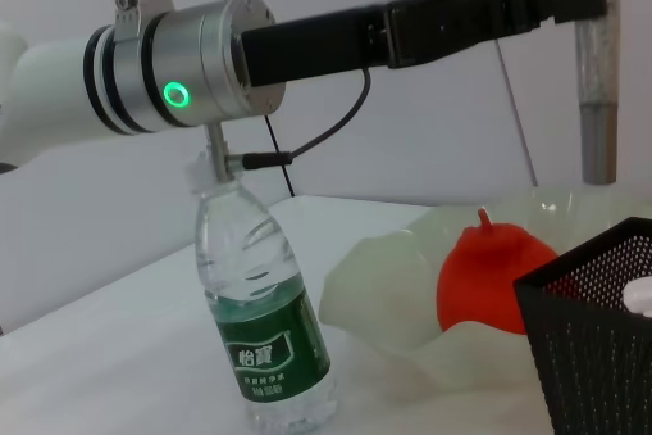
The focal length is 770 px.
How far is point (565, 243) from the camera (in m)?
0.546
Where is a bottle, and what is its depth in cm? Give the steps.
Pixel: (260, 307)
Edge pixels: (218, 182), (303, 433)
Apparent size = √((303 - 218)² + (433 - 182)²) = 265 px
True size ≈ 15.9 cm
Distance from the camera = focal length × true size / apparent size = 770 × 15.9 / 265 = 46.2 cm
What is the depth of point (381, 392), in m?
0.488
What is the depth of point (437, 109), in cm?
75.5
